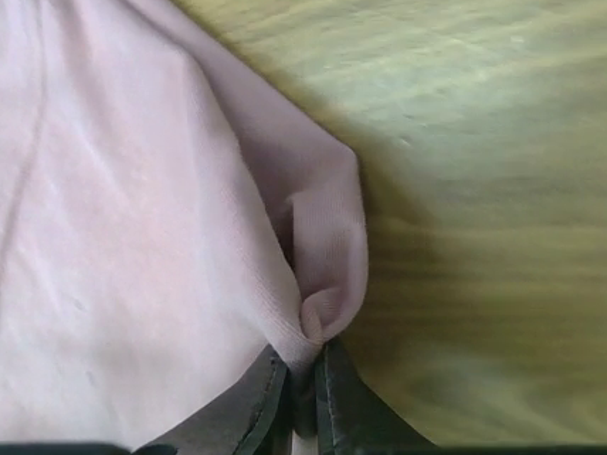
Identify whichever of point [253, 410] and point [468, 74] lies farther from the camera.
Probably point [468, 74].
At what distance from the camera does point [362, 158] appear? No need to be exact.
I'd say 17 centimeters.
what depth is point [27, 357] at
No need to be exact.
I'd say 27 centimeters.
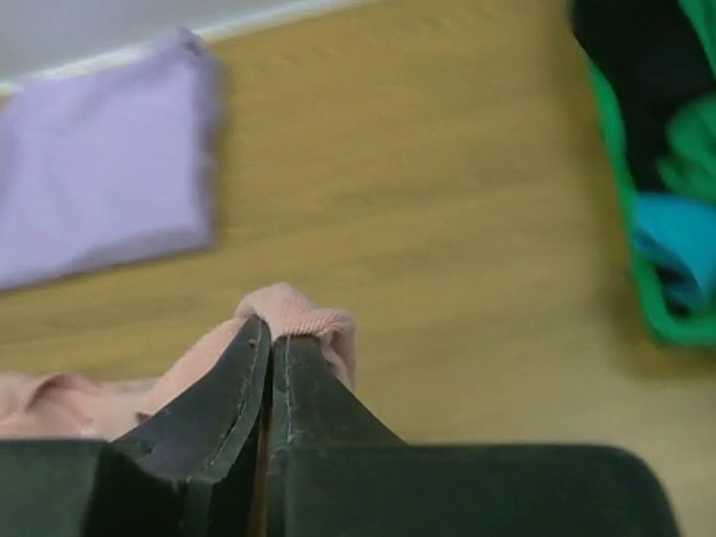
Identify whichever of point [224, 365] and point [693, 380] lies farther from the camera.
Probably point [693, 380].
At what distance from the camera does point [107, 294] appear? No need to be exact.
I'd say 54 centimeters.
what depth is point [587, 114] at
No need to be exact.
I'd say 53 centimeters.
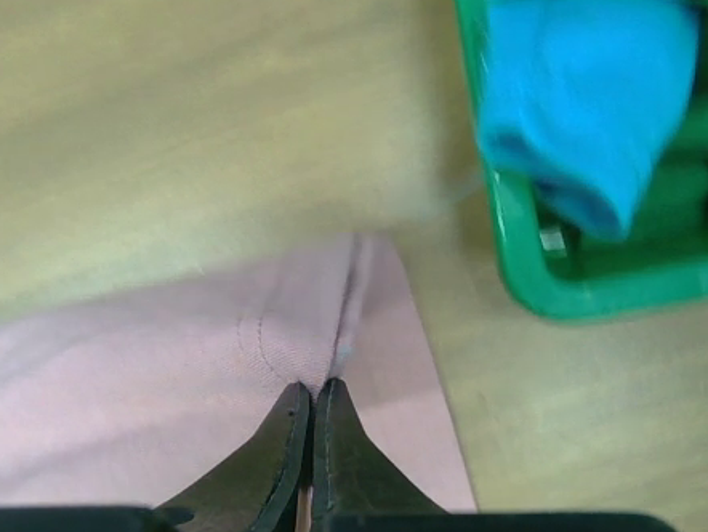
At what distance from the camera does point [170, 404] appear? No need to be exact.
I'd say 25 centimeters.
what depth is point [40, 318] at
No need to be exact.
I'd say 25 centimeters.
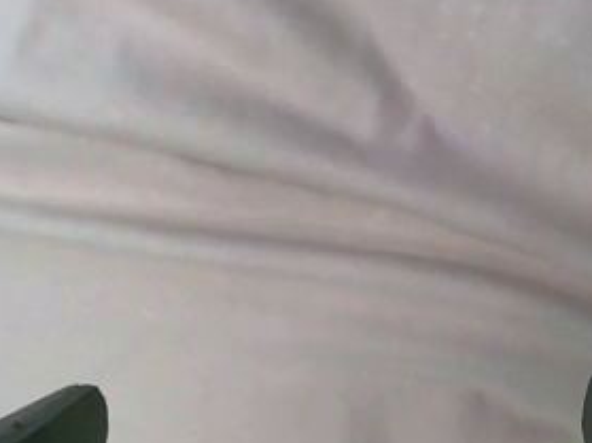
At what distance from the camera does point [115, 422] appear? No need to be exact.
I'd say 32 centimeters.
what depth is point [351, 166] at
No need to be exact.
I'd say 26 centimeters.
